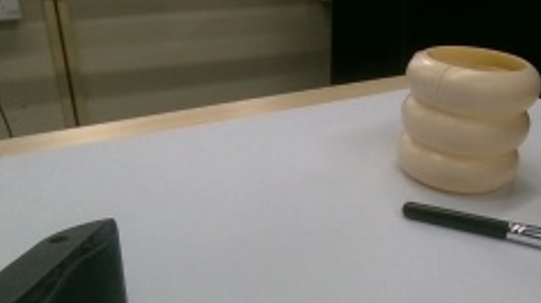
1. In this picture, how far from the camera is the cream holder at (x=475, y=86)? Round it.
0.35 metres
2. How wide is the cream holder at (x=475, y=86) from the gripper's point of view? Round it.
0.10 metres
